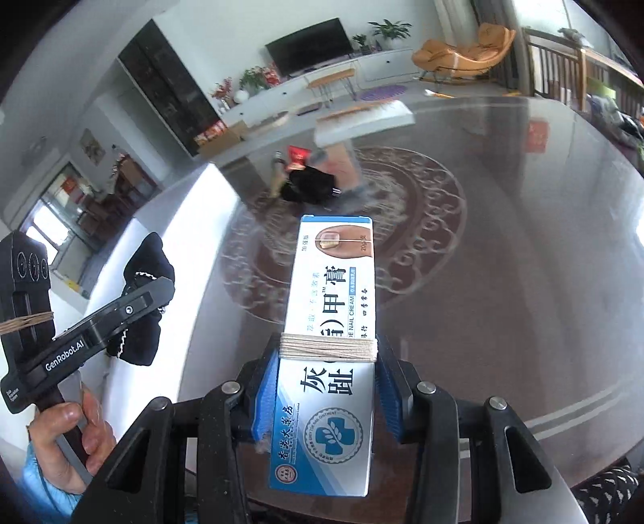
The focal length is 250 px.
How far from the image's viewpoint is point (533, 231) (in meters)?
0.197

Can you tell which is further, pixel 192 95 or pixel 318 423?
pixel 192 95

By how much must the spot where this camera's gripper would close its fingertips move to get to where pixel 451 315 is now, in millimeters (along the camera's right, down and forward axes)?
(109, -2, 66)

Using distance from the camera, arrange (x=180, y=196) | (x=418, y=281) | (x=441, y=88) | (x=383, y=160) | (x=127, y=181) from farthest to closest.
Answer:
(x=127, y=181) → (x=441, y=88) → (x=180, y=196) → (x=383, y=160) → (x=418, y=281)

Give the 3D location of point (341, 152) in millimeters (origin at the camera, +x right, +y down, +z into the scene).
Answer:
(28, -216, 392)

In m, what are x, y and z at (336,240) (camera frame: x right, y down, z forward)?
(0.005, -0.018, 0.122)

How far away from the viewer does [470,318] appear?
186 millimetres

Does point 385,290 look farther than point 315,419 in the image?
Yes

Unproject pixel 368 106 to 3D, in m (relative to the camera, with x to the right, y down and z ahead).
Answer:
(0.095, -0.377, 0.451)

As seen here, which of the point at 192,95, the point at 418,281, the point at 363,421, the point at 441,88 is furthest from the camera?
the point at 192,95

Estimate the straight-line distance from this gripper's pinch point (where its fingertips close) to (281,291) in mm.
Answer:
164

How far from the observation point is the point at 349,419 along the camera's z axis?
0.283ft

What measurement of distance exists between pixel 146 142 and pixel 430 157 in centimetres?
465.4

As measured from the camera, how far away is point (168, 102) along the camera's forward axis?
2.220 meters

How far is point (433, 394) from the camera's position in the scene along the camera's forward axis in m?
0.070

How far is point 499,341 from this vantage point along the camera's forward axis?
0.165m

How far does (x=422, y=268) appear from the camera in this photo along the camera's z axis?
0.759ft

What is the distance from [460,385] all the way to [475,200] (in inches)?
8.29

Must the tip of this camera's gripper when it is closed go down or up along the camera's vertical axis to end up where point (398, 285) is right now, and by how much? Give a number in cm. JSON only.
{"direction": "up", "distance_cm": 2.8}

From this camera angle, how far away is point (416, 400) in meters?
0.071

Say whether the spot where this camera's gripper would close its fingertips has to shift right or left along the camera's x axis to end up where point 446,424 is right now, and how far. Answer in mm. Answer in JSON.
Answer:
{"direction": "right", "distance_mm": 34}

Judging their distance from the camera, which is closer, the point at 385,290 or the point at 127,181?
the point at 385,290

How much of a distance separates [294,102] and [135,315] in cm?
300.1

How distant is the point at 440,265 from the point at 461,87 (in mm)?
2374

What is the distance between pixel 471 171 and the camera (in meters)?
0.276

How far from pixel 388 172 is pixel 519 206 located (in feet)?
0.626

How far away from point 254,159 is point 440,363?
60.4 centimetres
